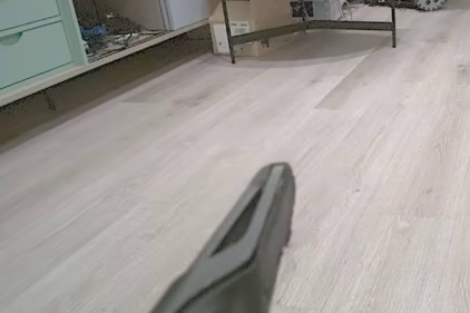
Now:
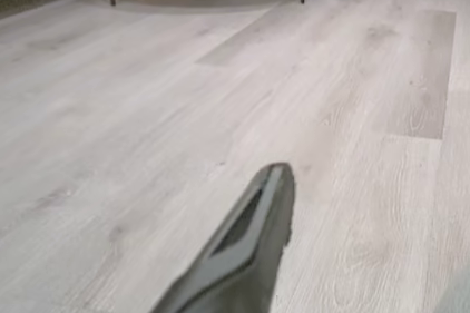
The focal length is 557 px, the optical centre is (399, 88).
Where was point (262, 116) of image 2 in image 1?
[381, 149]
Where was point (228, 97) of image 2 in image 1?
[349, 135]
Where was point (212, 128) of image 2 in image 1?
[342, 162]
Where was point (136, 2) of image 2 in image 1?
[252, 59]
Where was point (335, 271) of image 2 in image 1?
out of view
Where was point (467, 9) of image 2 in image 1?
out of view
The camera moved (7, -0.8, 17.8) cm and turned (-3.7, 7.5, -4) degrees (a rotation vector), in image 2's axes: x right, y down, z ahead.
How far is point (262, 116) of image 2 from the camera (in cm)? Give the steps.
Same point in image 1: (381, 149)
Lens distortion: small
Corrected for the turn = (381, 149) rotated by (3.7, -7.5, 4) degrees = (305, 109)
Parallax in x = 305 - 262 = 43 px
Pixels from centre = 305 - 399 = -94 px
Depth = (focal length × move right - pixels from centre × move ahead) / parallax = (557 × 7 - (-94) × 17.8) / 43 = (3899 - (-1673.2)) / 43 = 5572.2 / 43 = 129.6 cm
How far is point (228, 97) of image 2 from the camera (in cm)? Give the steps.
Same point in image 1: (349, 135)
Lens distortion: small
Corrected for the turn = (349, 135) rotated by (3.7, -7.5, 4) degrees = (273, 93)
Parallax in x = 273 - 228 = 45 px
Pixels from centre = 273 - 399 = -126 px
Depth = (focal length × move right - pixels from centre × move ahead) / parallax = (557 × 7 - (-126) × 17.8) / 45 = (3899 - (-2242.8)) / 45 = 6141.8 / 45 = 136.5 cm
